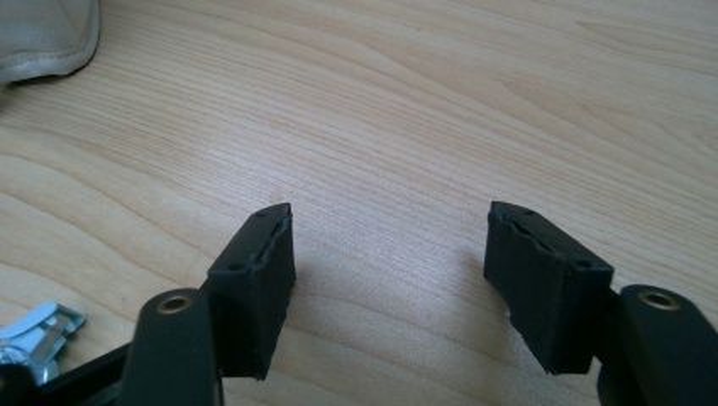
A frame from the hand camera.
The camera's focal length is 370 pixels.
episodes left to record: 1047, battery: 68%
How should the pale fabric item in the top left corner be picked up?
Gently pinch its fabric edge
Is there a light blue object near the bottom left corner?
Yes, there is
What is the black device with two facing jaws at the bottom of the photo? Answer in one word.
Gripper
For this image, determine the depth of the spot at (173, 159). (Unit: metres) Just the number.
0.130
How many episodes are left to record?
There are 1047 episodes left to record.
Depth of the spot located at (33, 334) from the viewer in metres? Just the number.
0.088
